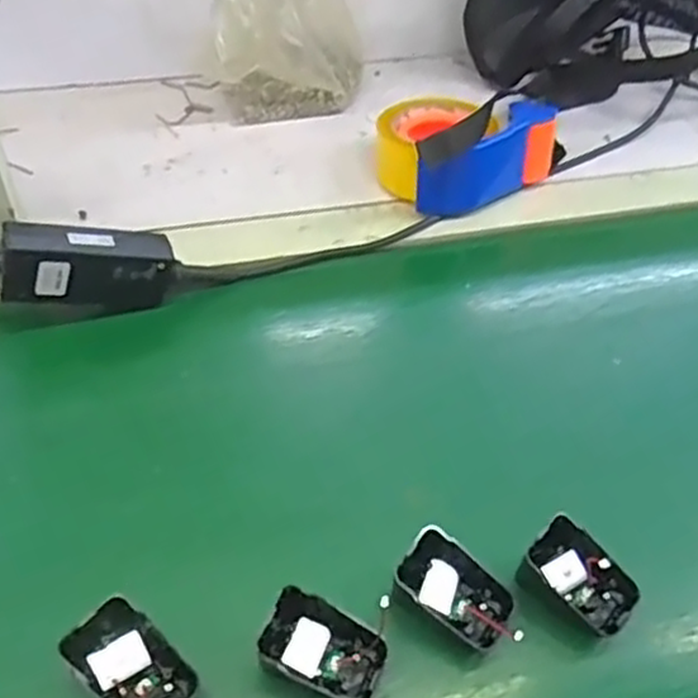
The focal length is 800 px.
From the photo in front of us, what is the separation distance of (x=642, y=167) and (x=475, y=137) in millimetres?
202

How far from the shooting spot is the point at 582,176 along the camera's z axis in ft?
2.456

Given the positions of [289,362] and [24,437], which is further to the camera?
[289,362]

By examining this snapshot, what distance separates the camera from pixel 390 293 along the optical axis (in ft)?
2.104

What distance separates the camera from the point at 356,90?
0.808m

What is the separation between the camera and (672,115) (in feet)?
2.764

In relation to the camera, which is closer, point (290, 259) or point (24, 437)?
point (24, 437)

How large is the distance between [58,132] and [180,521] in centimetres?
41.1

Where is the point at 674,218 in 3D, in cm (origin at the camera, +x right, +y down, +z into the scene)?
(28.7, -11.5, 70.7)

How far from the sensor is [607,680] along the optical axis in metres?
0.442

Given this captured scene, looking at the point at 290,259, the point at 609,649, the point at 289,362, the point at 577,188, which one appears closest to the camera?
the point at 609,649

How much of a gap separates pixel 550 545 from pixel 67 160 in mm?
534

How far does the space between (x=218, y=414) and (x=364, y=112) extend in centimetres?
37.1

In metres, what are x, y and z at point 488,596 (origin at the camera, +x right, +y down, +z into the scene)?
(0.082, 0.145, 0.460)

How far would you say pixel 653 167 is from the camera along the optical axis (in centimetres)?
77.8

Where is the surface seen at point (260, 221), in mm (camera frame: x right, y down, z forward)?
(-75, -108, 685)

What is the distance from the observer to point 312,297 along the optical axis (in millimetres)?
633

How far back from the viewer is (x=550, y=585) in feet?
1.518

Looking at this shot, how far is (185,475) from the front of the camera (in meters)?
0.545

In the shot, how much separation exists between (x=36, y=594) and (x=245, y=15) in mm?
491

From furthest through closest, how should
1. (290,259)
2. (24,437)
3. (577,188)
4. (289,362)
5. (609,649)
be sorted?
(577,188) → (290,259) → (289,362) → (24,437) → (609,649)

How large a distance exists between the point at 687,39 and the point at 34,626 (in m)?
0.809

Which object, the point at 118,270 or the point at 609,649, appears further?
the point at 118,270
